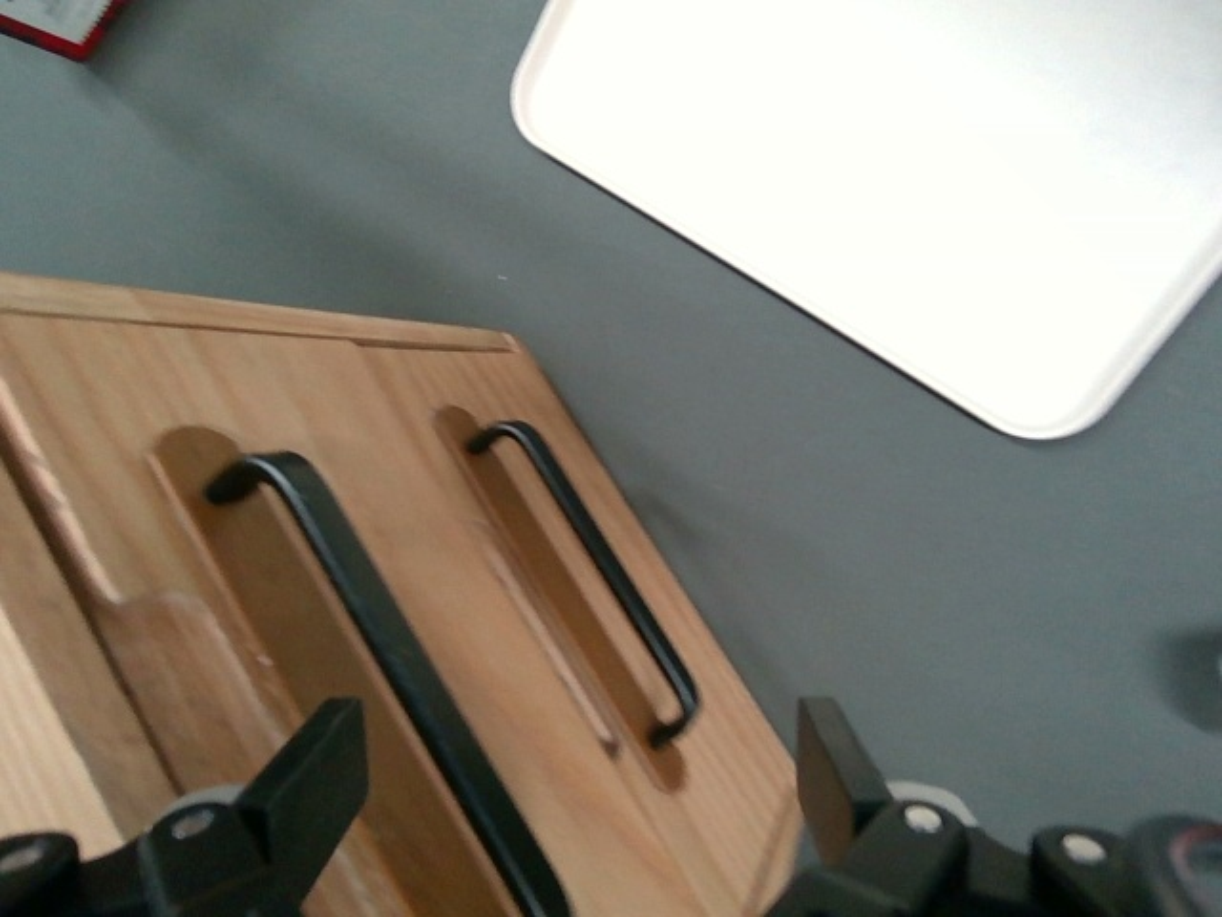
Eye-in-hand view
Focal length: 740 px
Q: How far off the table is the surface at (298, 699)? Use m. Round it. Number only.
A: 0.29
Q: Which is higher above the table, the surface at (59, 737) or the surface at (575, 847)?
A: surface at (59, 737)
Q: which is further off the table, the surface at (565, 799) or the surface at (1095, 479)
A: surface at (565, 799)
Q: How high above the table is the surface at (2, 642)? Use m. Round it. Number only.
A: 0.34
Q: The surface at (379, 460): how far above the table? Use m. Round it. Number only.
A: 0.20
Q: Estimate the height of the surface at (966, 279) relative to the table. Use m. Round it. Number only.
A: 0.00
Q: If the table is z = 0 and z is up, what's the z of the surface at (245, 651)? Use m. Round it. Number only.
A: 0.29
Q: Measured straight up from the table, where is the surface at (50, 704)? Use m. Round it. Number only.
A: 0.34
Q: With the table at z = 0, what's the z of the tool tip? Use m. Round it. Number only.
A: 0.30
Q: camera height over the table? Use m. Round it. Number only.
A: 0.43
